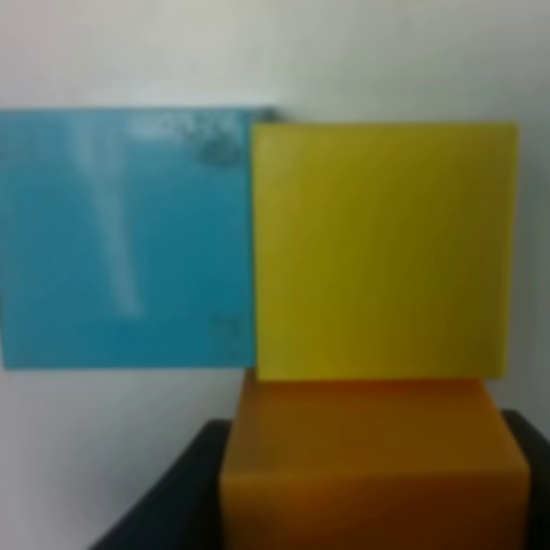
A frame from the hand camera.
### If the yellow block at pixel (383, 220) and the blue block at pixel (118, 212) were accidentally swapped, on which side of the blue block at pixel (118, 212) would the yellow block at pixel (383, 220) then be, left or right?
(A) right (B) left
B

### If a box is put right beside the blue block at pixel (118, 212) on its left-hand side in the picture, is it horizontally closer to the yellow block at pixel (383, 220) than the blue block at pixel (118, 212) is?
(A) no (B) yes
A

